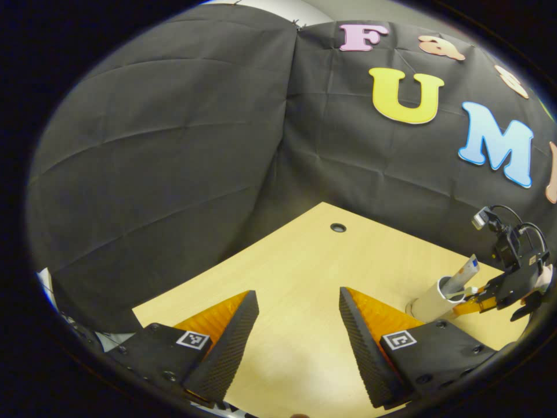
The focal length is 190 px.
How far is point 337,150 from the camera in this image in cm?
89.8

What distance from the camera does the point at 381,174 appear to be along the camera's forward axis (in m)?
0.776

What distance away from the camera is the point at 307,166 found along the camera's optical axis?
3.427ft

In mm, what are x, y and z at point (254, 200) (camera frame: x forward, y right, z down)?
(1103, -146, -57)

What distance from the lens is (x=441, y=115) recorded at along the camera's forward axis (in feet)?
1.535

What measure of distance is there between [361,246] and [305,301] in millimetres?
314

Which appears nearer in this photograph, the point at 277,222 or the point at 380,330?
the point at 380,330

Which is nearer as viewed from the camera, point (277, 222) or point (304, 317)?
point (304, 317)

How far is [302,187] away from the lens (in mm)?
1109

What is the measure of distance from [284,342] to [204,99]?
97.1 centimetres

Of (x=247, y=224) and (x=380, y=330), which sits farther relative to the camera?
(x=247, y=224)

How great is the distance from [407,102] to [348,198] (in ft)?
2.207

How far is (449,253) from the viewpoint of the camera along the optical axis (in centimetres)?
48.6

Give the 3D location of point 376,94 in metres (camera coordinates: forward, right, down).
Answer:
(0.654, 0.466, -0.667)

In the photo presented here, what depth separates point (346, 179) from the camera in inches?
35.75

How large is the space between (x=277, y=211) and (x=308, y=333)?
3.491ft

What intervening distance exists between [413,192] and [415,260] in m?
0.392

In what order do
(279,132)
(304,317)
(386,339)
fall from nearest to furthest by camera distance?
(386,339)
(304,317)
(279,132)

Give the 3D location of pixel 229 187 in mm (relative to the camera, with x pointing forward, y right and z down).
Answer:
(937, -259, -125)

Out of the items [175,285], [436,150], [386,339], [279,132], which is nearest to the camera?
[386,339]

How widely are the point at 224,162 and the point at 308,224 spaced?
1.755 feet

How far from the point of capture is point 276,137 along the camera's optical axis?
1.052 m

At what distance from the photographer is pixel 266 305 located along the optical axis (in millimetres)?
339
